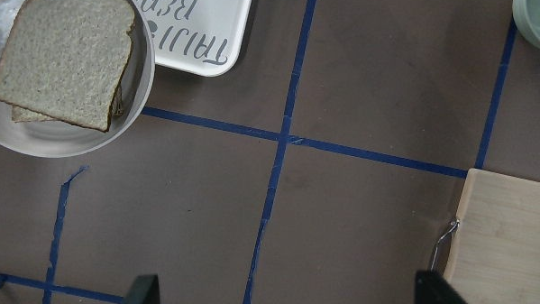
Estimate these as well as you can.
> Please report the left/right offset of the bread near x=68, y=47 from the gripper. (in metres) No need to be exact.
0.18 m left
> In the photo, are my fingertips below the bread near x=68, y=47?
Yes
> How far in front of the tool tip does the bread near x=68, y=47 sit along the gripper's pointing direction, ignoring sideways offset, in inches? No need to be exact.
Approximately 9 in
